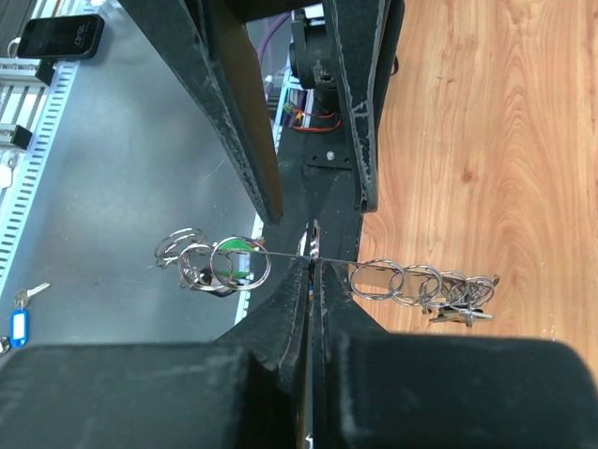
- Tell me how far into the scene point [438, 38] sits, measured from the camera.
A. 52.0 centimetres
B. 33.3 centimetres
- A.
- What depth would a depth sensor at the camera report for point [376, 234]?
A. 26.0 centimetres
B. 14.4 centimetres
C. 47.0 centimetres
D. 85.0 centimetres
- C.
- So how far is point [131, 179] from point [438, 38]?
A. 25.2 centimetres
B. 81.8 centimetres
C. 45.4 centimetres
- C.
